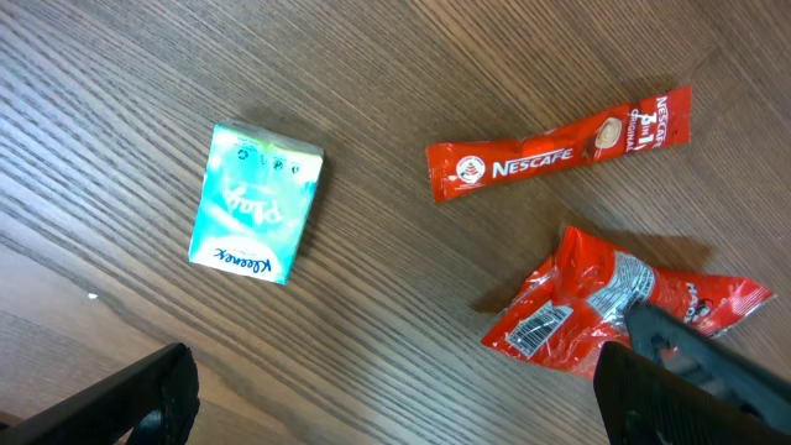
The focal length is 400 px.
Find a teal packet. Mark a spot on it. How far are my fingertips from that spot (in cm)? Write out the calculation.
Where the fingertips would meet: at (392, 365), depth ≈ 9.5 cm
Teal packet: at (265, 165), depth ≈ 18.6 cm
Ahead = object depth − fingertip depth = 18.6 − 9.5 = 9.1 cm
Right of the fingertips ≈ -6.0 cm
Down from the fingertips ≈ -6.1 cm
Total distance = √(ahead² + right² + down²) = √(9.1² + (-6.0)² + (-6.1)²) = 12.5 cm
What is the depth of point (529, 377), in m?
0.30
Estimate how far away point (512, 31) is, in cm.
20.4
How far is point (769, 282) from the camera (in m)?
0.29
